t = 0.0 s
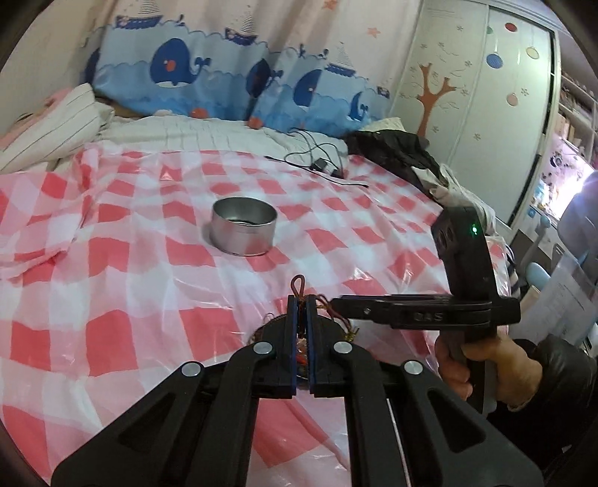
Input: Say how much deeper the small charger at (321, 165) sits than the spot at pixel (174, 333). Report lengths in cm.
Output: 67.6 cm.
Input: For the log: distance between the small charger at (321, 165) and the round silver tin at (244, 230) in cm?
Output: 64.1 cm.
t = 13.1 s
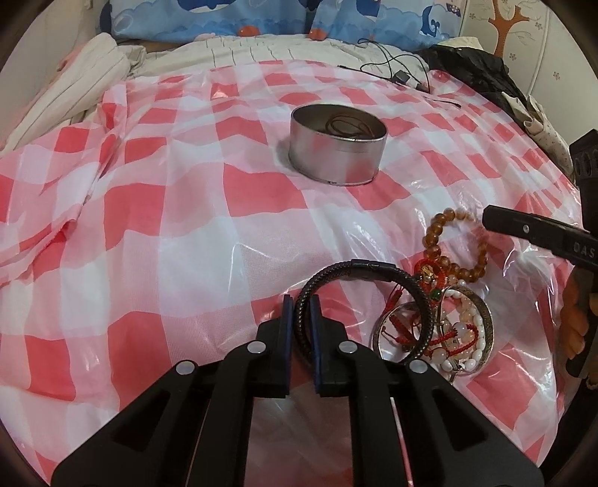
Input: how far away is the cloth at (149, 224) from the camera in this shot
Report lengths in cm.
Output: 13.4 cm.
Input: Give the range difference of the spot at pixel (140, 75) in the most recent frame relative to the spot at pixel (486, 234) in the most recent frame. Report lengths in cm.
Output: 22.9 cm.
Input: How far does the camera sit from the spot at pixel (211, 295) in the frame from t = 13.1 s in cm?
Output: 11.8 cm.
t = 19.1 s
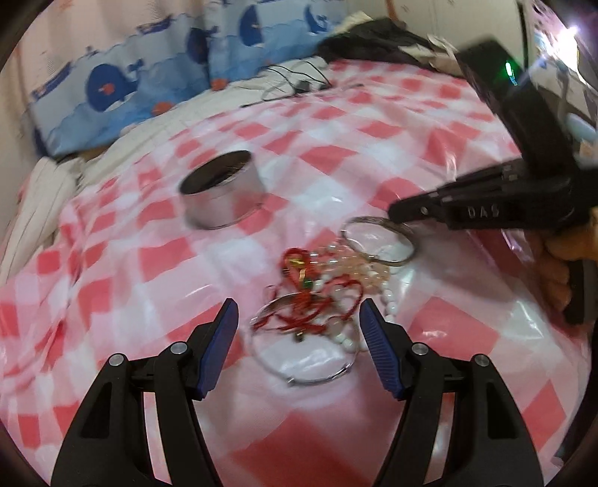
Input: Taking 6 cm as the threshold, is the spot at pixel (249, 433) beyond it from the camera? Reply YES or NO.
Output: YES.
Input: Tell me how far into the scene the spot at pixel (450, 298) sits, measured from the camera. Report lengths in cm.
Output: 12.7 cm.
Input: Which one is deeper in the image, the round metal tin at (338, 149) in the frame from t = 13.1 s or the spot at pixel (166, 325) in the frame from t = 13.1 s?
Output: The round metal tin at (338, 149) in the frame from t = 13.1 s.
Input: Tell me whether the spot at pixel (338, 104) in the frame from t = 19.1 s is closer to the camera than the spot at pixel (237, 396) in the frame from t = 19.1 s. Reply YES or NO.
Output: NO.
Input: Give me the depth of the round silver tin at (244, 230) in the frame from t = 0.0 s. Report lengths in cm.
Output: 29.6 cm.
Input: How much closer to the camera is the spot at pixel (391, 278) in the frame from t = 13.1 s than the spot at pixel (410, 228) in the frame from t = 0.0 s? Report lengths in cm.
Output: 39.5 cm.
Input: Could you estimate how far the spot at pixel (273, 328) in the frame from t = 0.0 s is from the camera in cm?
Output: 9.3 cm.
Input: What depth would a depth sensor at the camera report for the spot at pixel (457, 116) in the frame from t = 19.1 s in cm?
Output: 30.0 cm.
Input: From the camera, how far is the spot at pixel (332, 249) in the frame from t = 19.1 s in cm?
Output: 18.1 cm.
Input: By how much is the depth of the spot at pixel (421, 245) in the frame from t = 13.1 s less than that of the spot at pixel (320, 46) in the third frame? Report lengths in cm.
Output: 47.6 cm.
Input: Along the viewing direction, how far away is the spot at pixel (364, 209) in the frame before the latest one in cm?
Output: 18.8 cm.
